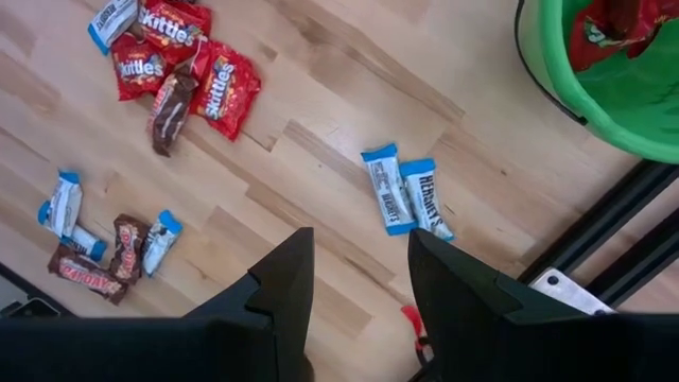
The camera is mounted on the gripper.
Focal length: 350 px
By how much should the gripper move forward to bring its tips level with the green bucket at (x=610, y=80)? That'd be 19.9 cm.
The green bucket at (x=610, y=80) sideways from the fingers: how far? Around 21.3 cm to the right.
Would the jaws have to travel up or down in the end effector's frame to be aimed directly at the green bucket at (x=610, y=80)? Go up.
